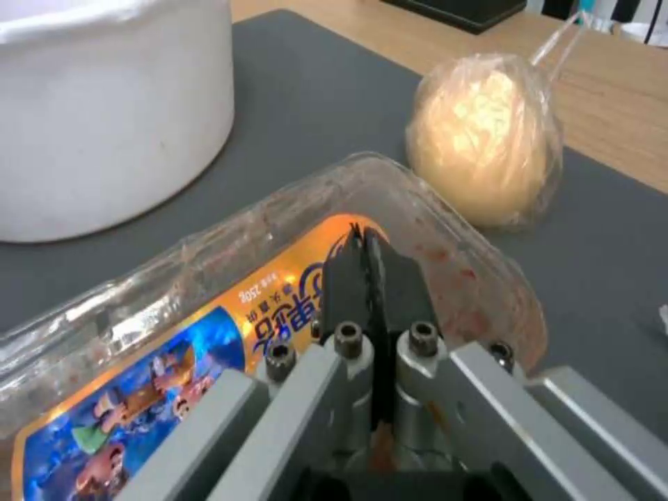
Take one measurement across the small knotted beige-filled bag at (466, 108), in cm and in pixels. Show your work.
Physical size ~ 7.9 cm
Edges: (414, 98), (561, 126)
Size in the image = sqrt((561 - 414)**2 + (126 - 98)**2) = 150 px
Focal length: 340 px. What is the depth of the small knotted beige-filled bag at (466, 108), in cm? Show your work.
Distance = focal length * physical size / size in the image = 340 * 7.9 / 150 = 17.9 cm
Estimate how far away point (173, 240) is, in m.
0.199
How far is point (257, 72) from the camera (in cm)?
32.9
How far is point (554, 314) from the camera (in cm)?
16.2
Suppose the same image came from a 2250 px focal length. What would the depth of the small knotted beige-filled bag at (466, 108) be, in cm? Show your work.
Distance = focal length * physical size / size in the image = 2250 * 7.9 / 150 = 118.5 cm
